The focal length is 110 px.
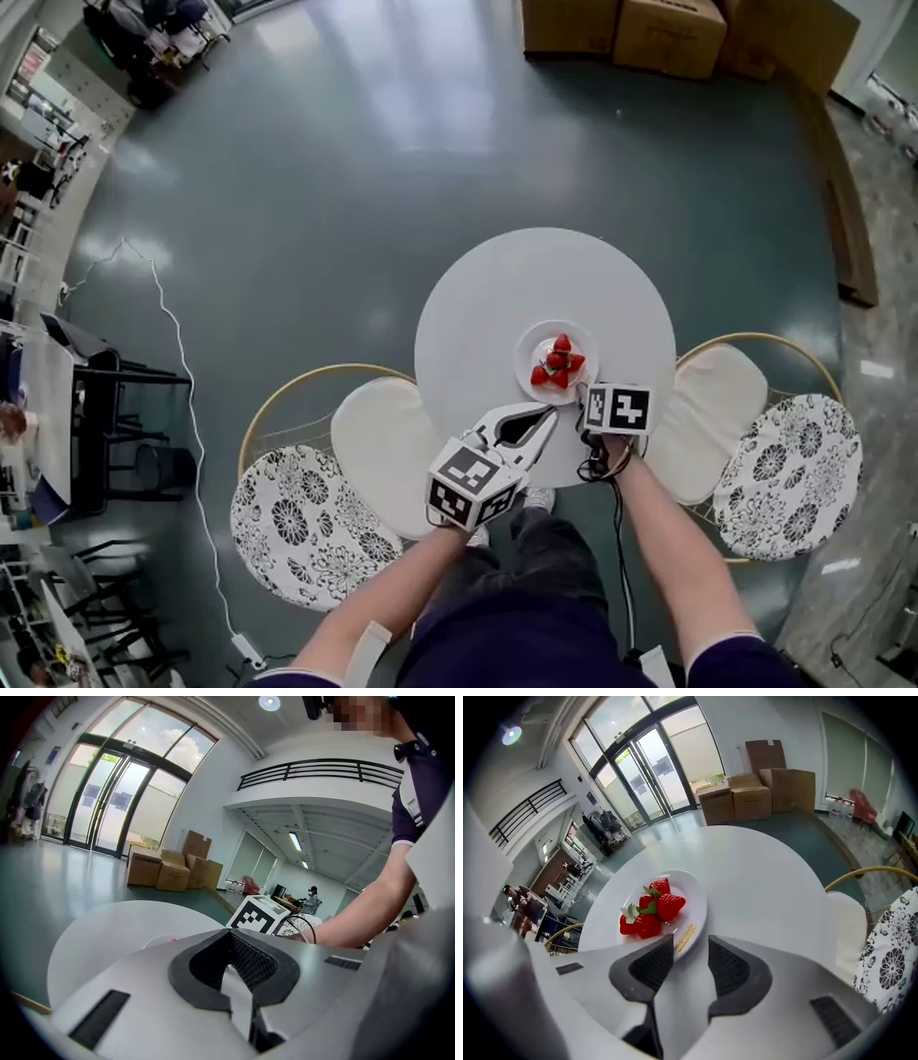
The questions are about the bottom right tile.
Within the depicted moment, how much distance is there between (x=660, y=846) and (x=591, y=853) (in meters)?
4.755

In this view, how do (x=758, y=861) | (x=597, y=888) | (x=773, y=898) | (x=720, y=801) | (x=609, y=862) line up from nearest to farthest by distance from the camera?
1. (x=773, y=898)
2. (x=758, y=861)
3. (x=720, y=801)
4. (x=597, y=888)
5. (x=609, y=862)

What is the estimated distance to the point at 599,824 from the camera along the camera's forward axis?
90.68 inches

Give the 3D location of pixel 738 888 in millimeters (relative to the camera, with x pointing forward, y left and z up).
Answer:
(158, -73, -11)

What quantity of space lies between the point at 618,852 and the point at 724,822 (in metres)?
3.012

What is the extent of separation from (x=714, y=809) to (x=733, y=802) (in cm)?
27.2

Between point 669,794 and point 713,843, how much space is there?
3.076 metres

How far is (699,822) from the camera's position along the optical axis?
188.6 centimetres

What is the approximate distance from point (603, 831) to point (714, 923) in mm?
3811

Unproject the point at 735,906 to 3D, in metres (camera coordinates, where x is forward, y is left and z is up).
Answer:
(0.143, -0.064, -0.035)

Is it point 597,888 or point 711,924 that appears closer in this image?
point 711,924

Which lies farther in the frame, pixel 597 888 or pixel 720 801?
pixel 597 888

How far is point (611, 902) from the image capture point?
0.246m

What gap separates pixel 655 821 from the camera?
3.002 meters

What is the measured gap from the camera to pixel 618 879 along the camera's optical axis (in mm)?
298

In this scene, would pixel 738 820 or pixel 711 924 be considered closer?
pixel 711 924

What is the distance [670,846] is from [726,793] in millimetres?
1483

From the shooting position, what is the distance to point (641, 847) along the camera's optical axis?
220.4cm

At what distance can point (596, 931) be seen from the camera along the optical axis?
0.203 m

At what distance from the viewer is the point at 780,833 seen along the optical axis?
3.419ft

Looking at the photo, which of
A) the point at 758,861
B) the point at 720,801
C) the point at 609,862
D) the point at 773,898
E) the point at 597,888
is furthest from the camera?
the point at 609,862

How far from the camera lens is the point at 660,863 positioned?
10.51 inches

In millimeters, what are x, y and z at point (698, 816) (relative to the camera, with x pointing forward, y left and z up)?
(2125, -178, 1423)
